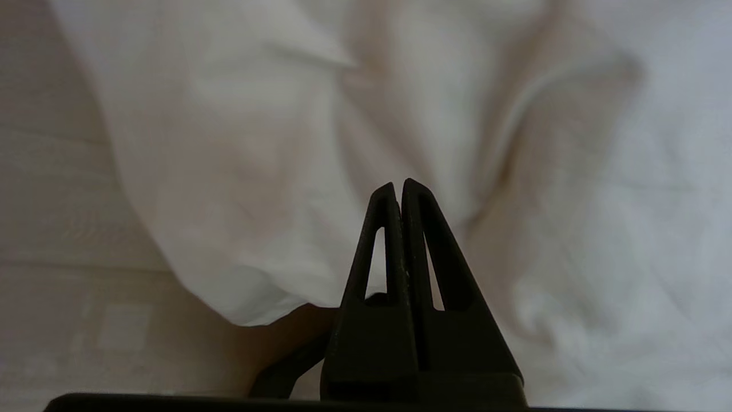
### What's the camera's distance to the duvet folds seen at <513, 142>? (in cm) Number only.
12.6

